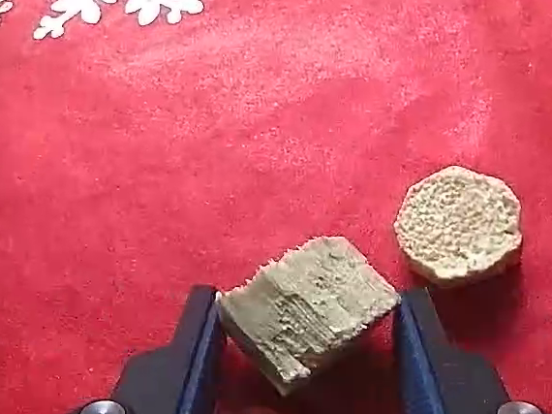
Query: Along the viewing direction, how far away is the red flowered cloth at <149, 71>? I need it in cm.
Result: about 17.1 cm
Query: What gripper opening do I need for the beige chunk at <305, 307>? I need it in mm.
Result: about 28 mm
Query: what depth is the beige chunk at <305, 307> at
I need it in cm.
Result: about 10.5 cm
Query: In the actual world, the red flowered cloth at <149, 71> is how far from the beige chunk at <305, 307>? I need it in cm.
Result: about 9.6 cm
